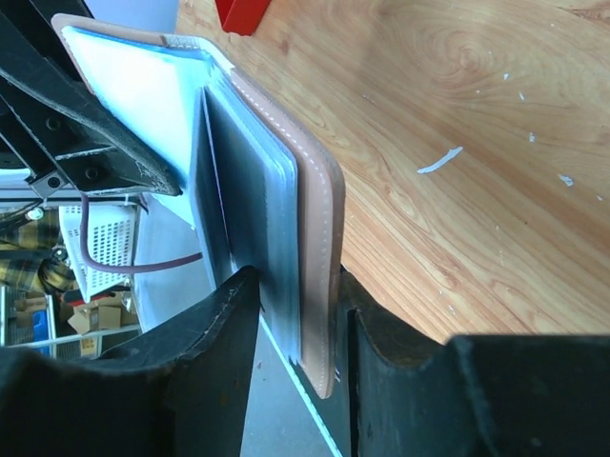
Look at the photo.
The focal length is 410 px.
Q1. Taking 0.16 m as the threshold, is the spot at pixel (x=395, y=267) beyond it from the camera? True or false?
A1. True

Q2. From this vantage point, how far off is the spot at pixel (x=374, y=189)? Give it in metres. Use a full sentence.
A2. The spot at pixel (x=374, y=189) lies at roughly 0.285 m from the camera.

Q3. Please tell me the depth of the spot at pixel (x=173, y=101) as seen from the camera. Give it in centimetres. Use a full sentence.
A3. From the lens, the spot at pixel (x=173, y=101) is about 14.5 cm away.

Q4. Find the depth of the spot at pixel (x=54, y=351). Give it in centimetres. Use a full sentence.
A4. The spot at pixel (x=54, y=351) has a depth from the camera of 385.8 cm.

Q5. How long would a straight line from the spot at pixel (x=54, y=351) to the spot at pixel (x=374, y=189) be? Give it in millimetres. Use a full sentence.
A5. A straight line from the spot at pixel (x=54, y=351) to the spot at pixel (x=374, y=189) would be 4462 mm long.

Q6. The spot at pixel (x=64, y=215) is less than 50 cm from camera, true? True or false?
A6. False

